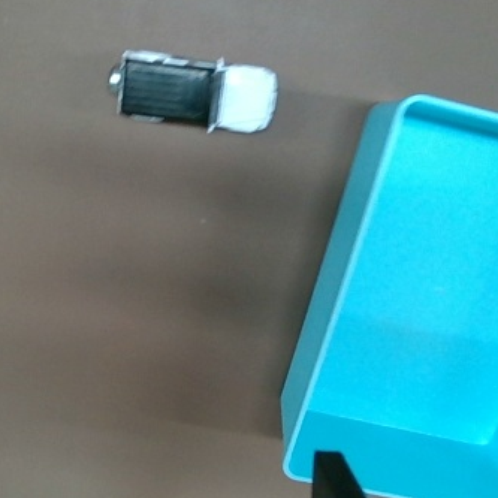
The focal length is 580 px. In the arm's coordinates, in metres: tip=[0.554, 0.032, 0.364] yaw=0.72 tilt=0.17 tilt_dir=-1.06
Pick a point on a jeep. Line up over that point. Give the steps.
Jeep: at (195, 93)
Where the gripper would land: (184, 206)
Offset right in the picture ≈ 0.010 m
Offset up in the picture ≈ 0.098 m
Picture right, in the arm's axes = (cos(yaw), sin(yaw)) = (cos(0.72), sin(0.72)) = (0.752, 0.659)
Picture up, in the arm's axes = (-sin(yaw), cos(yaw)) = (-0.659, 0.752)
Move = offset right * picture right + offset up * picture up = 0.010 * (0.752, 0.659) + 0.098 * (-0.659, 0.752) = (-0.057, 0.080) m
Target = tip + move = (0.554, 0.032) + (-0.057, 0.080) = (0.497, 0.112) m
Length of the move = sqrt((-0.057)^2 + 0.080^2) = 0.098 m
Lined up already (within 0.02 m)? 0.098 >= 0.02, so no
